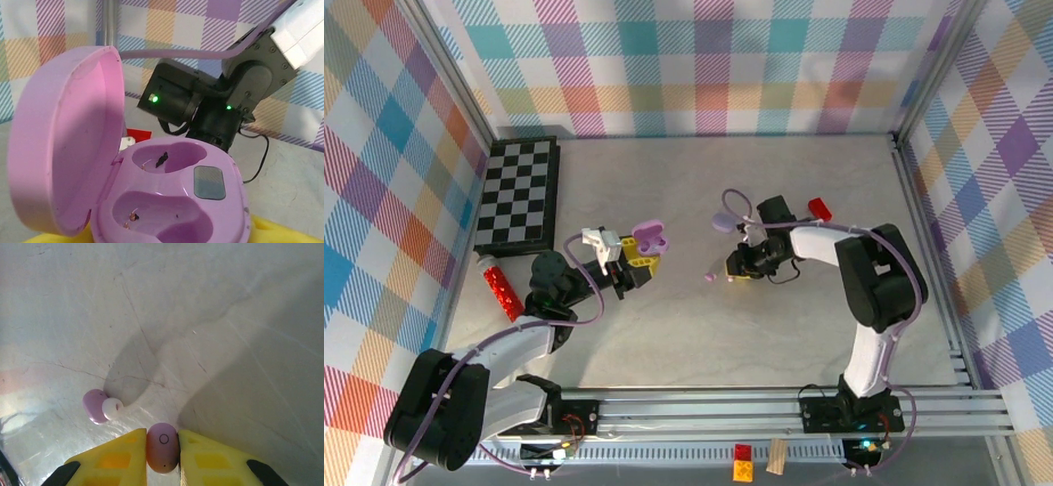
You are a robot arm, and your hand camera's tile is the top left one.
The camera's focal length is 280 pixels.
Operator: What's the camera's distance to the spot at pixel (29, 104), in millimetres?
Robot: about 50 millimetres
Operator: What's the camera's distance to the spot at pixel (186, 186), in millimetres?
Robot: about 74 millimetres
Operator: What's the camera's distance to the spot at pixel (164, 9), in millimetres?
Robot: about 796 millimetres
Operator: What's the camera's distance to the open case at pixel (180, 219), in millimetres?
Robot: about 70 millimetres
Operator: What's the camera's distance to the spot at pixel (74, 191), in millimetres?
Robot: about 76 millimetres
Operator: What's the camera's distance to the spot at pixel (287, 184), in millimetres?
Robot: about 513 millimetres
